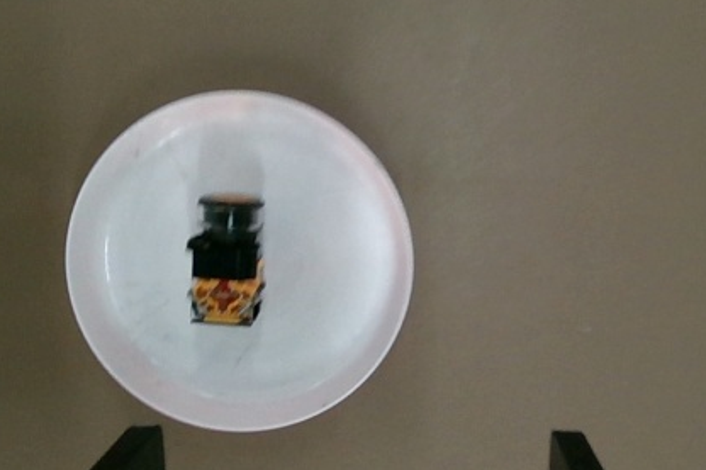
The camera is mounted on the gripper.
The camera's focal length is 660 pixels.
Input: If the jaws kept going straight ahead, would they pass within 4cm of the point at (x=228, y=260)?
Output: nope
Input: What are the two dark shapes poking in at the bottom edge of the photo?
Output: The gripper's fingers
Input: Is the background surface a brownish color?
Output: Yes, the background surface is a plain brownish color.
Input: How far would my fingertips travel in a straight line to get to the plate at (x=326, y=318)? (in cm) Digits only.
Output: 20.5
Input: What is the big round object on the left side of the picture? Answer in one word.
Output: Plate
